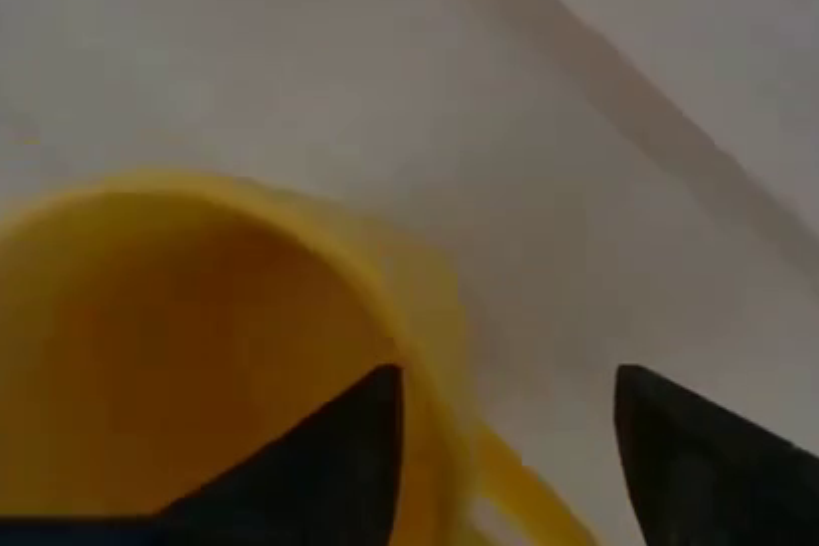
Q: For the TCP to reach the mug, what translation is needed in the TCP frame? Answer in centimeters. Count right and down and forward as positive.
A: [-7.4, -0.2, +3.9]
